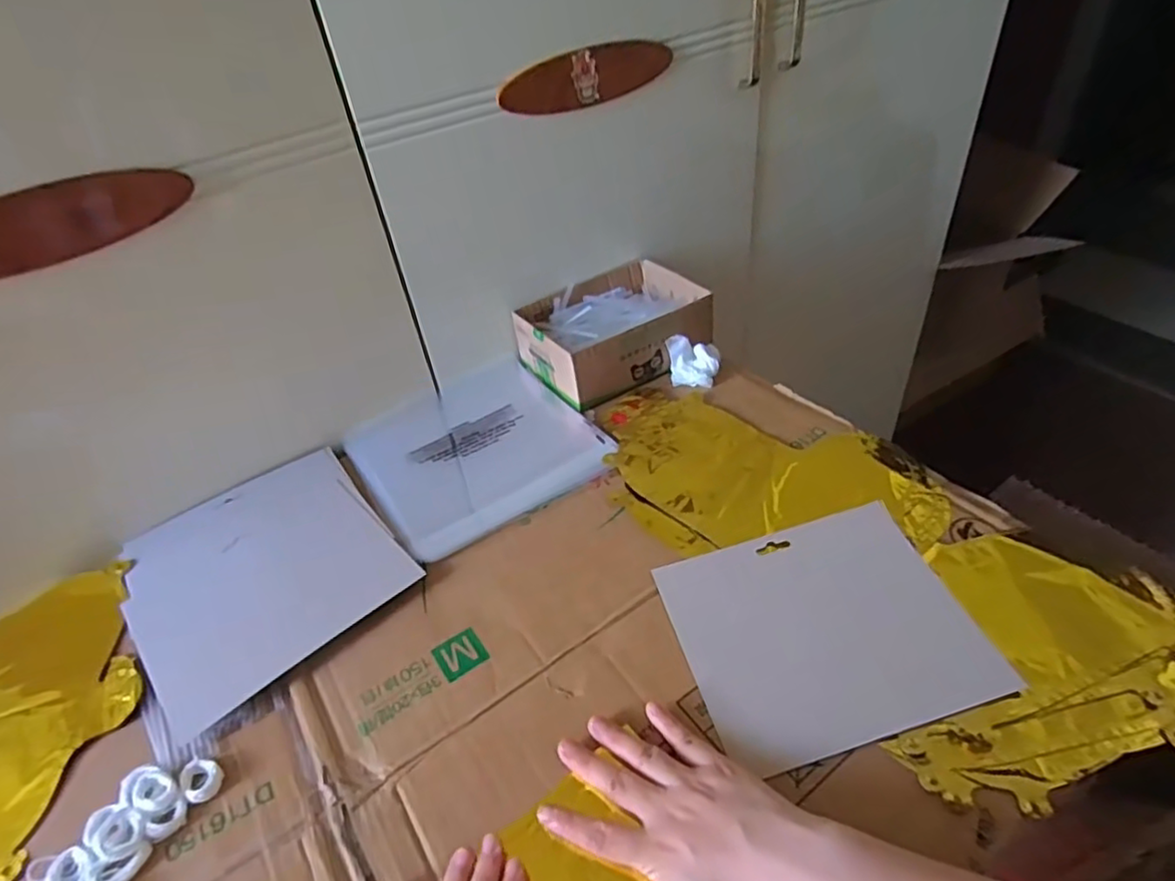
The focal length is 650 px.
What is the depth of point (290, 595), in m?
0.54
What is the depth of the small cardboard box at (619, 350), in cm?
71.2
